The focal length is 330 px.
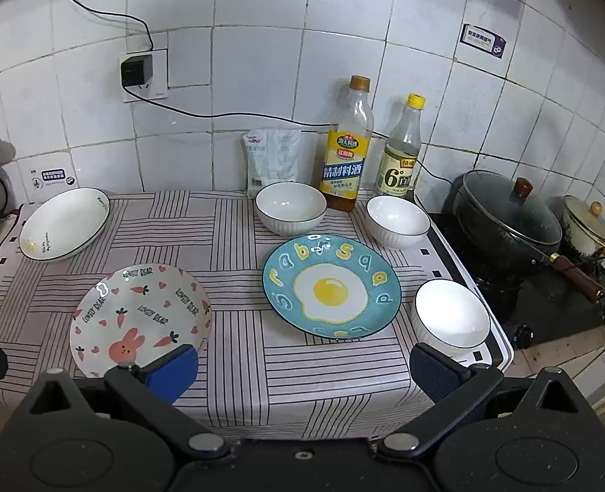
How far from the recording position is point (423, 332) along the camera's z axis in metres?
0.399

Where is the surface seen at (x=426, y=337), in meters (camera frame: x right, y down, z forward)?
(0.163, 0.118, 0.400)

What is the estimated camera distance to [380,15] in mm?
475

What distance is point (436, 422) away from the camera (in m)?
0.059

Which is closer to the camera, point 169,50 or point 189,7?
point 189,7

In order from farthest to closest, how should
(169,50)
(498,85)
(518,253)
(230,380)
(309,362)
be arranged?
(498,85), (518,253), (169,50), (309,362), (230,380)

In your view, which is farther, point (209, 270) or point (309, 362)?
point (209, 270)

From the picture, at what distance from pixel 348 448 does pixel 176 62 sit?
1.985 ft

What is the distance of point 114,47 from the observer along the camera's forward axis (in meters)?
0.430

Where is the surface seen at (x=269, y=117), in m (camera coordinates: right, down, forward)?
(-0.062, -0.244, 0.590)

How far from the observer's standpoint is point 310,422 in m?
0.396

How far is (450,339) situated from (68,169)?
2.581 ft

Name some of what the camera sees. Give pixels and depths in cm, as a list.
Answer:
- vinegar bottle (401,152): 58.5 cm
- cooking-wine bottle (347,147): 57.0 cm

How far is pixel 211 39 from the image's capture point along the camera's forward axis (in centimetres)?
46.8

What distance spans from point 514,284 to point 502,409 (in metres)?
0.698

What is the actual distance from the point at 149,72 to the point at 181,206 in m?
0.269

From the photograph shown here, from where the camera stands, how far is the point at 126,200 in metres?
0.608

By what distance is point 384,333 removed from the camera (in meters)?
0.446
